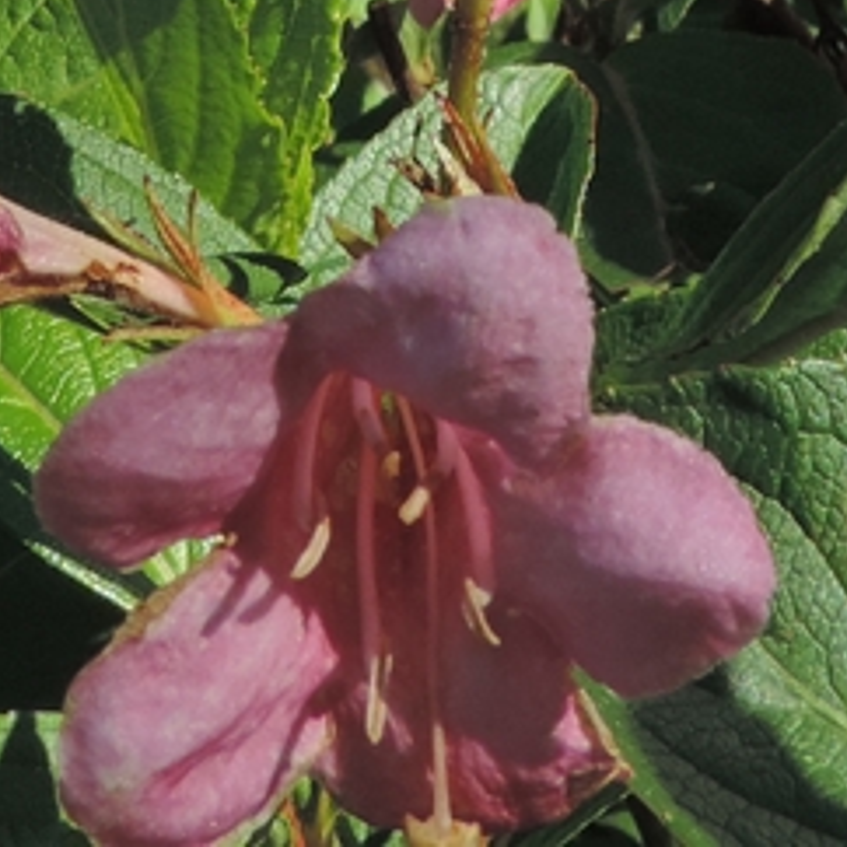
**Question:** will need to grip the flower petal near (463, 323), how wide is it
Measure in cm. Answer in a sentence.
**Answer:** The span of the flower petal near (463, 323) from edge to edge is 1.2 centimeters.

